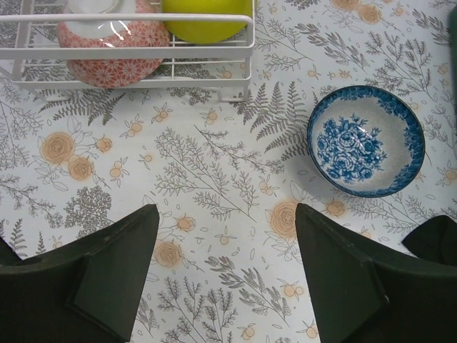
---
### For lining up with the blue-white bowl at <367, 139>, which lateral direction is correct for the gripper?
right

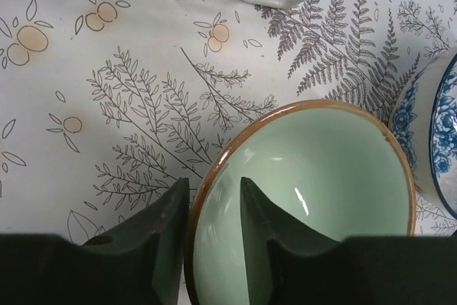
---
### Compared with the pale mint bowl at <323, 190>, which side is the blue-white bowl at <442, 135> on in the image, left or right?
right

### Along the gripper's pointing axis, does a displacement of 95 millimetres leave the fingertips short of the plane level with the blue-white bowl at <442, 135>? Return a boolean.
false

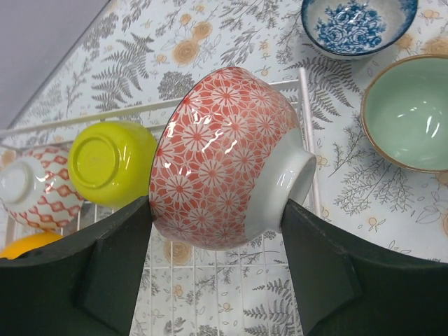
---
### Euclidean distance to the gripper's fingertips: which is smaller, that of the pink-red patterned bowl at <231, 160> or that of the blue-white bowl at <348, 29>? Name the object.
the pink-red patterned bowl

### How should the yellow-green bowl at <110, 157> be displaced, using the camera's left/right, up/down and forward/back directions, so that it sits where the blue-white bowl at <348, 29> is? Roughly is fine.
282 millimetres right, 166 millimetres up, 54 millimetres forward

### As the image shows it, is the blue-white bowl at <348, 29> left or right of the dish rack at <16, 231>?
right

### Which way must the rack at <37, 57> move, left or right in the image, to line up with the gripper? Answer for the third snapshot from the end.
right

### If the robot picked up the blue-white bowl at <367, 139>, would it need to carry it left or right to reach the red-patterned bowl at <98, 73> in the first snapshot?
left

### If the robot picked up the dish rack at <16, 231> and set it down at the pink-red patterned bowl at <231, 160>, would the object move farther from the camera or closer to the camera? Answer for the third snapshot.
closer

